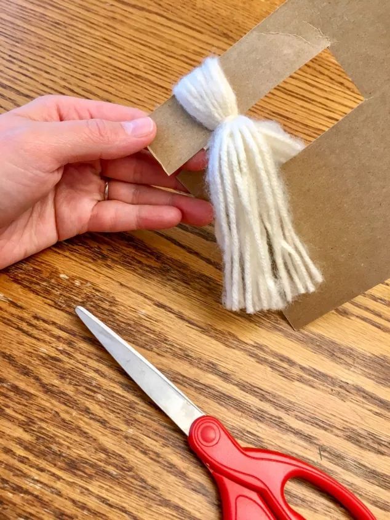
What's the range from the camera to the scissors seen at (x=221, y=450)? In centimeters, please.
33.1 cm
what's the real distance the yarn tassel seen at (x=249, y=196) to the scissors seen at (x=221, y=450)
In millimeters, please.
119 mm
